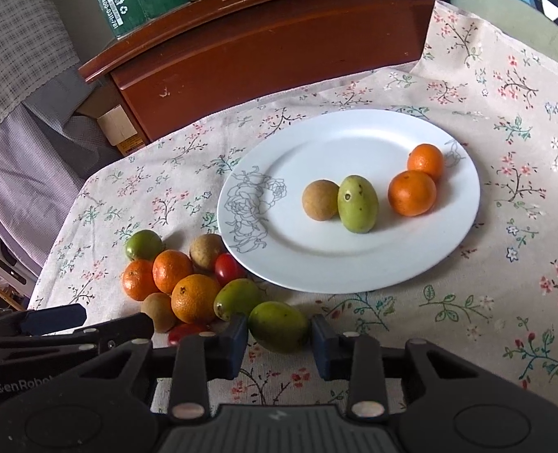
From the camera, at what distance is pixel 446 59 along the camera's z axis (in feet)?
0.949

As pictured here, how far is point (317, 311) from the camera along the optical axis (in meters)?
0.176

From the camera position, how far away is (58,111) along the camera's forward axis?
1.486 ft

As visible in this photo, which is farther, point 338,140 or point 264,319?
point 338,140

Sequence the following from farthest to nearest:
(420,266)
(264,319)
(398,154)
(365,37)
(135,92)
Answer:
(135,92)
(365,37)
(398,154)
(420,266)
(264,319)

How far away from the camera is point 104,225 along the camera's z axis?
329 millimetres

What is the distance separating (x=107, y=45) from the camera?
2.088 ft

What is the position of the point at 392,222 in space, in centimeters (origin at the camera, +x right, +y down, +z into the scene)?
(7.7, -0.4, 19.8)

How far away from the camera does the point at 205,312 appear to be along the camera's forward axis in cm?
18.2

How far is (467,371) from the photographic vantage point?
63 millimetres

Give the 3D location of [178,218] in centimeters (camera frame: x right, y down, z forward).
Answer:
(-9.5, -0.8, 28.0)

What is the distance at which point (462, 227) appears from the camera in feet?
0.545

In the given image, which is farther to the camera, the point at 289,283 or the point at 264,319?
the point at 289,283

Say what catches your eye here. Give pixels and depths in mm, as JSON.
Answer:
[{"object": "plate", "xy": [265, 257], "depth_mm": 200}, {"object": "desk", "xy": [487, 322], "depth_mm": 135}, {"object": "green fruit", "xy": [279, 326], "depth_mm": 134}]

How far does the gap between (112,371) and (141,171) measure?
0.364m

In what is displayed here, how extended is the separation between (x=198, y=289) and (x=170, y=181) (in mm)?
196

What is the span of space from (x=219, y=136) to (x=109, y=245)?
0.183 metres

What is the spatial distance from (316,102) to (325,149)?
0.112 metres
